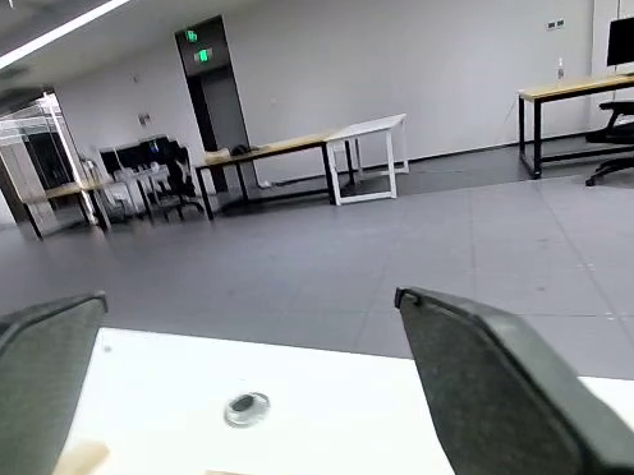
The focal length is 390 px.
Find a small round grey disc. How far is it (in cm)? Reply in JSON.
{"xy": [247, 410], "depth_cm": 39.4}
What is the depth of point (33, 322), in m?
0.071
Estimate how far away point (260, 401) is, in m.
0.401
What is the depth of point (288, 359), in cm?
44.7
